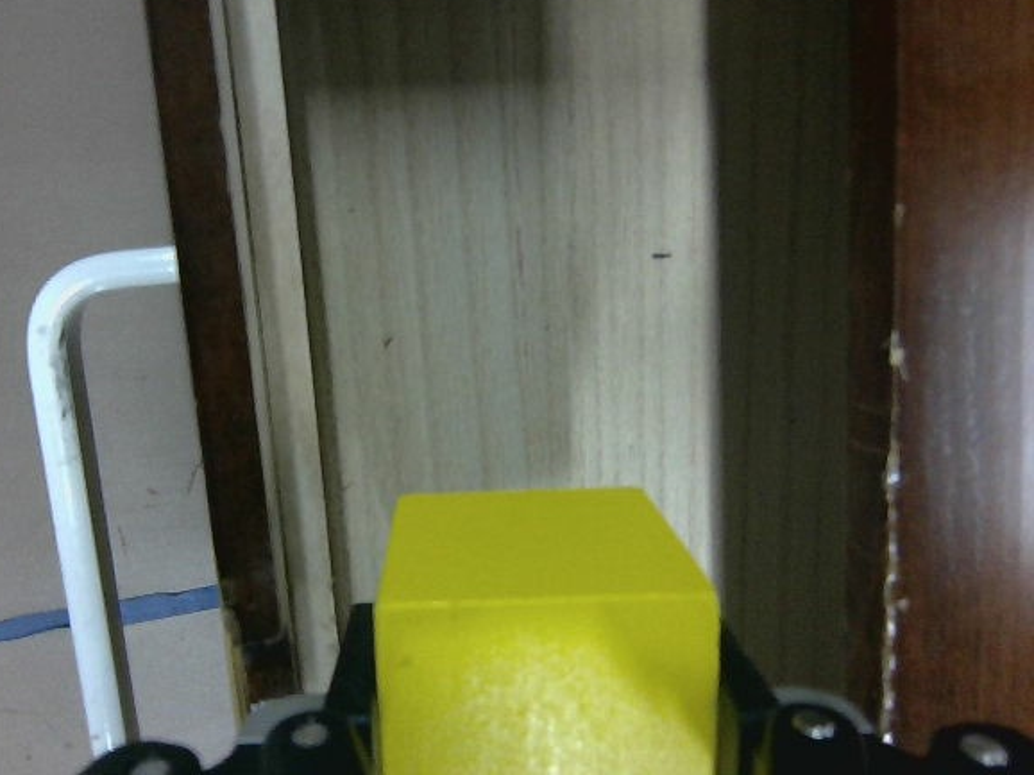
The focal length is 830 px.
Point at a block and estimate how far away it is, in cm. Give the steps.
Location: (546, 621)
Edges: (376, 631), (718, 631)
Apparent span = 718 − 376 = 342 px
Real span ≈ 5.2 cm
Depth = focal length × real span / apparent span = 830 × 5.2 / 342 = 12.6 cm
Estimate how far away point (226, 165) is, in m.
0.128
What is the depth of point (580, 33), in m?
0.203
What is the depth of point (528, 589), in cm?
12.7
